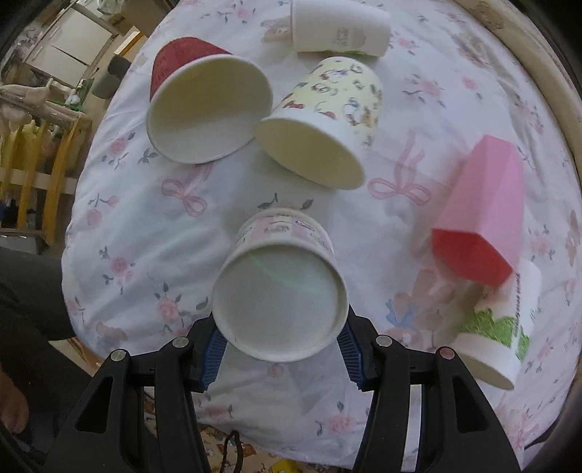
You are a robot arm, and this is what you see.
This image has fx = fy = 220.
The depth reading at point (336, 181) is 0.136m.
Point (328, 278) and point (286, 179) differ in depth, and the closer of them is point (328, 278).
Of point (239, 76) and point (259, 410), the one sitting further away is point (259, 410).
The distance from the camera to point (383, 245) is 0.146m.
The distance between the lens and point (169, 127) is 0.123m.
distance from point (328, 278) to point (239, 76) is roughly 0.125m
